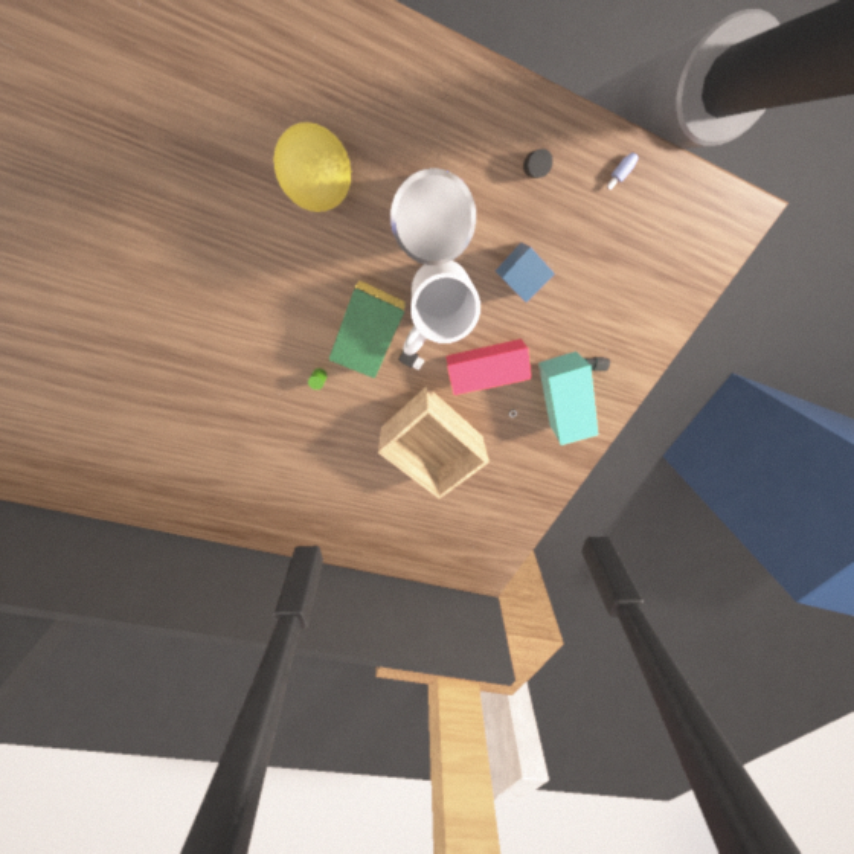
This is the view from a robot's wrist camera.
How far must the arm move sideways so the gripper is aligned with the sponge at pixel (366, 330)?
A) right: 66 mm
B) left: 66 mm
B

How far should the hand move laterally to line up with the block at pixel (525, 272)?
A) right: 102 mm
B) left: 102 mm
A

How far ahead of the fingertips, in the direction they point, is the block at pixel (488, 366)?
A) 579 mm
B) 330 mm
B

